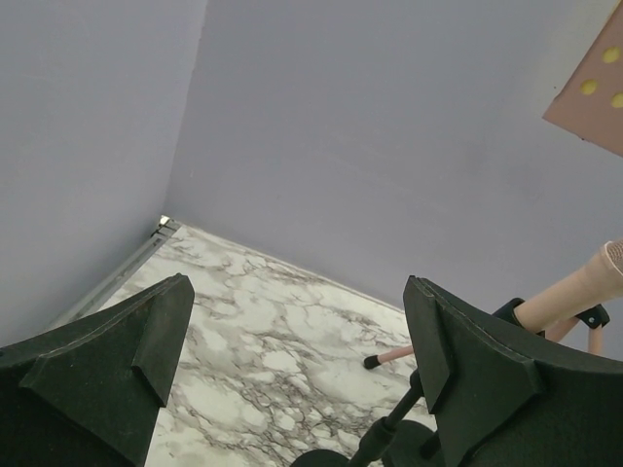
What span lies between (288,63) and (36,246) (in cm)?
46.1

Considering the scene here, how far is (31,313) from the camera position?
456 mm

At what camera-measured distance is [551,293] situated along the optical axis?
37.6 centimetres

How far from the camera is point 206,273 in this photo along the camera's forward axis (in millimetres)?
672

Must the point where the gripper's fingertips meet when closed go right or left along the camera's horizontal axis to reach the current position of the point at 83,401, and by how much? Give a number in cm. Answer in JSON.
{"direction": "left", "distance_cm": 4.2}

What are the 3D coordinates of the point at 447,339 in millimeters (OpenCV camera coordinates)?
(37, 28, 107)

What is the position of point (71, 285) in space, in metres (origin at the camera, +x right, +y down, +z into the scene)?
(-0.335, 0.065, 0.521)

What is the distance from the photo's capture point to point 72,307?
528 millimetres

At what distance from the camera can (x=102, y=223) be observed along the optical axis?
550 millimetres

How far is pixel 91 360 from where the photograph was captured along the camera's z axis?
0.083m

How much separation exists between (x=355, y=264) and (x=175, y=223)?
0.381 m

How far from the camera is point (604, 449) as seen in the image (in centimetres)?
5.4

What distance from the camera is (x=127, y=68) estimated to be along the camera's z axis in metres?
0.466

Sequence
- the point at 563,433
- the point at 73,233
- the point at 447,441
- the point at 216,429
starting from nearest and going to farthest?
the point at 563,433
the point at 447,441
the point at 216,429
the point at 73,233

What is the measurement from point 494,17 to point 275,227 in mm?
517

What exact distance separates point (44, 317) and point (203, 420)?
24.9 cm

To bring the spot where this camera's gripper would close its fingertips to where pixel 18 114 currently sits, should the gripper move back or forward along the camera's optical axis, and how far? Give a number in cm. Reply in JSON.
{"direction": "forward", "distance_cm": 18.1}

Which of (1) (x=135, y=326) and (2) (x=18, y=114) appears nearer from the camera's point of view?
(1) (x=135, y=326)

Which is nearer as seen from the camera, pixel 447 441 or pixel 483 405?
pixel 483 405

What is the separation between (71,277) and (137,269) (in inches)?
4.36

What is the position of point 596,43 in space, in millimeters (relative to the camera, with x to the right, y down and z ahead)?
(369, -255, 494)

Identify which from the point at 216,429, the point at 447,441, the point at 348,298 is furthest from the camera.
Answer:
the point at 348,298

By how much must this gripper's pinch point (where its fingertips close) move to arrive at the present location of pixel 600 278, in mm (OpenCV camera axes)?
(256, 16, 180)

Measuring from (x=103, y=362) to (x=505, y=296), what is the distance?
2.734 feet

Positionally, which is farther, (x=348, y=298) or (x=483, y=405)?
(x=348, y=298)

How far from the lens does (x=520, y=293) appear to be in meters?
0.779

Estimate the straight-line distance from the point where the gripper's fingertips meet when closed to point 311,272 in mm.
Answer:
658
